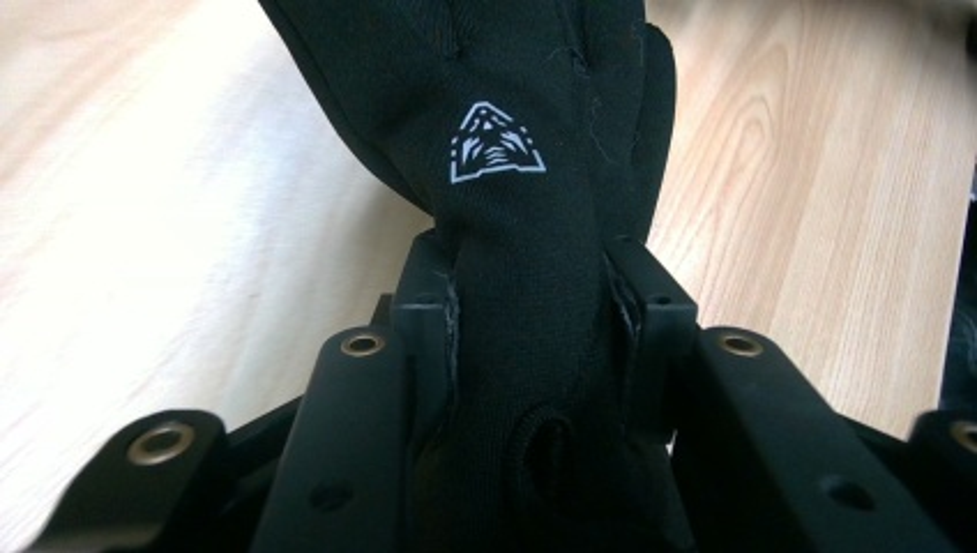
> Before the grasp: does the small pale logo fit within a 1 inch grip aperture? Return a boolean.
true
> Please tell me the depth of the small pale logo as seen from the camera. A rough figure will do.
4 inches
